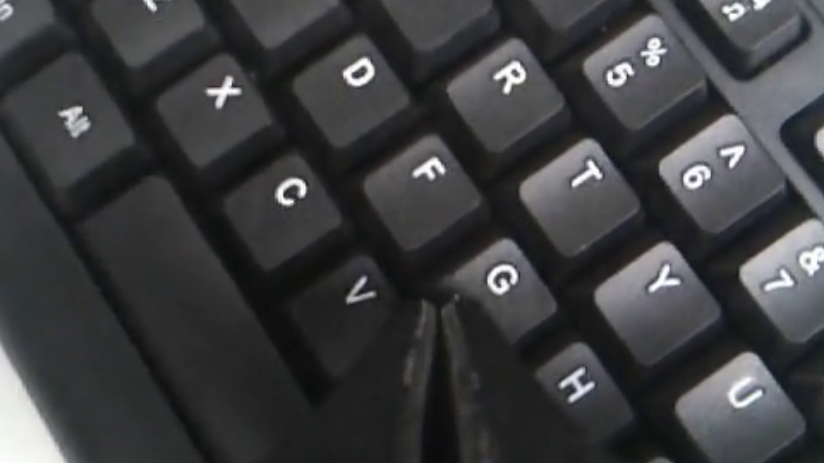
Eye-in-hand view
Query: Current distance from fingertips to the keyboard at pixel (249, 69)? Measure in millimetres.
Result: 59 mm
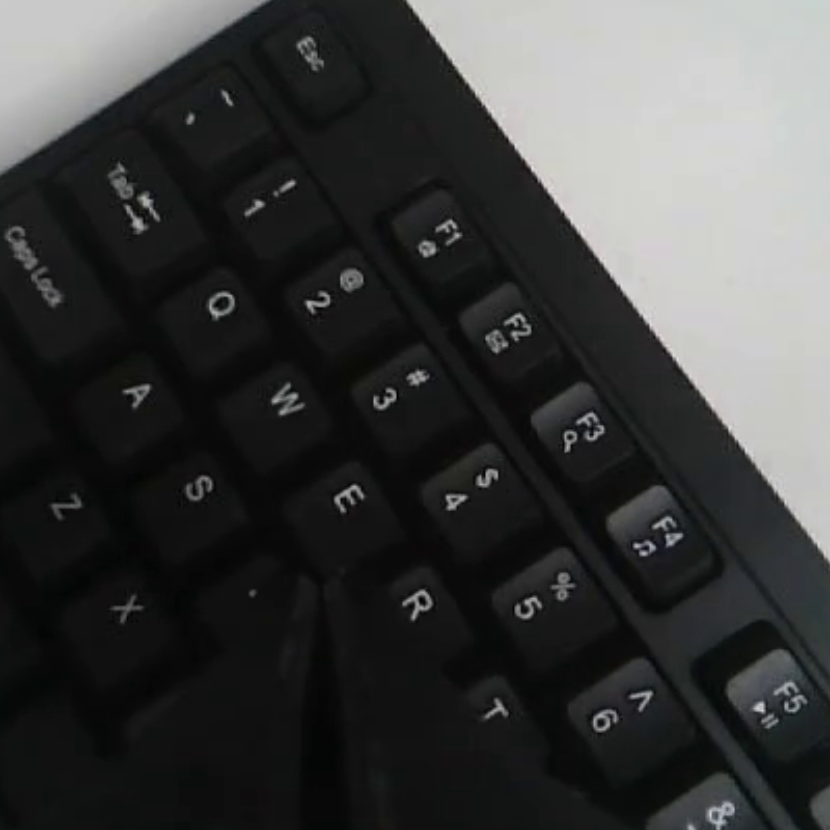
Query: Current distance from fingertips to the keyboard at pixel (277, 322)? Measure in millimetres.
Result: 65 mm
